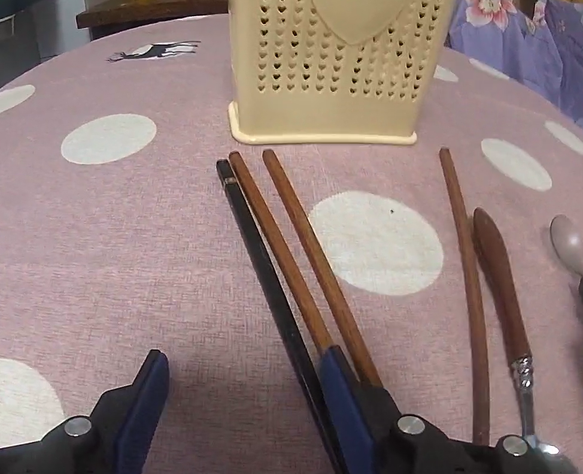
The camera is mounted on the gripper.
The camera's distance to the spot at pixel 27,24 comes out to 25.1 in.
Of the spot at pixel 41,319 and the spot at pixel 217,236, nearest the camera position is the spot at pixel 41,319.
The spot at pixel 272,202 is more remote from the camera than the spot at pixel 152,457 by 3.7 in.
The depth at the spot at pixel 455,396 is 5.0 in.
